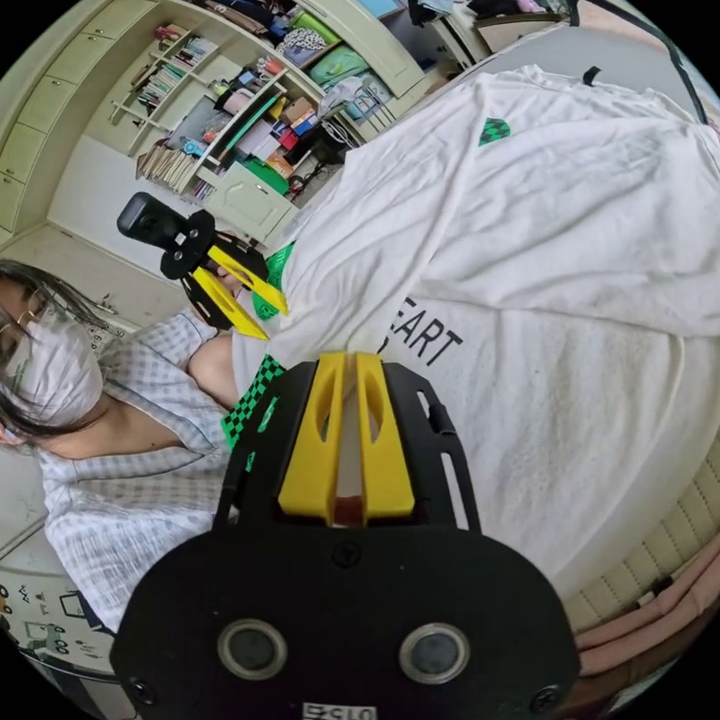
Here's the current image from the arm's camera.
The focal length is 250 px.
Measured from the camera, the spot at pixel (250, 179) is 1521 millimetres away.
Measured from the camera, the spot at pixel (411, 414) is 86 millimetres away.
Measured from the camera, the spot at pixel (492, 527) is 107 millimetres away.
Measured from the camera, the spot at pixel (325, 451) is 73 millimetres away.
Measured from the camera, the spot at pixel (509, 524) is 101 millimetres away.
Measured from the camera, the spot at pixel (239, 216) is 1678 millimetres away.
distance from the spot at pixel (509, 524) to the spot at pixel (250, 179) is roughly 2229 millimetres
